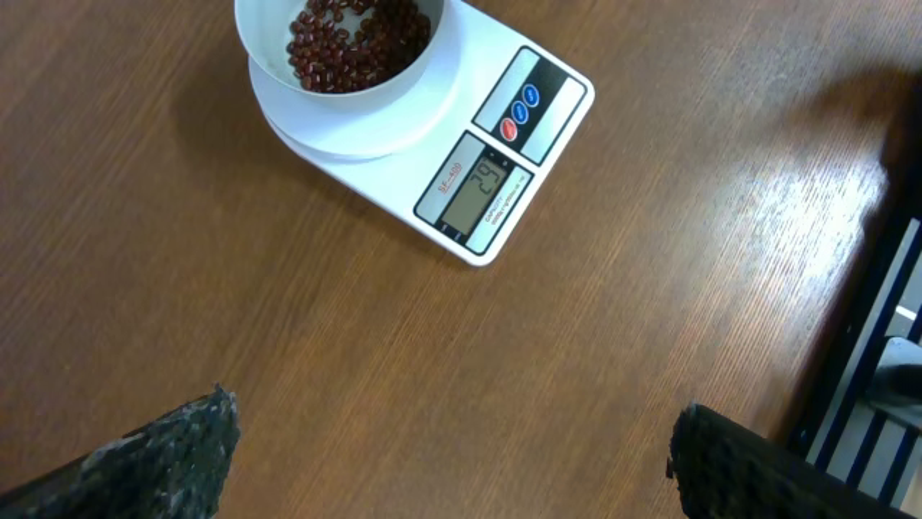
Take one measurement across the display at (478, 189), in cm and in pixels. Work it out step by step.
Actual size ≈ 5.1 cm
Edge pixels: (454, 228), (494, 165)
Size in the image = √((494 - 454)² + (228 - 165)²) = 75 px
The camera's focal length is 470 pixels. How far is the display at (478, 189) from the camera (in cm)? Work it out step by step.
Distance from the camera = focal length × actual size / size in the image = 470 × 5.1 / 75 = 32.0 cm
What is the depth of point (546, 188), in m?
0.331
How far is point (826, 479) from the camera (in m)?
0.064
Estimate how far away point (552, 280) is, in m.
0.323
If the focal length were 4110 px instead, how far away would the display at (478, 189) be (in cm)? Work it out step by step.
Distance from the camera = focal length × actual size / size in the image = 4110 × 5.1 / 75 = 279.5 cm
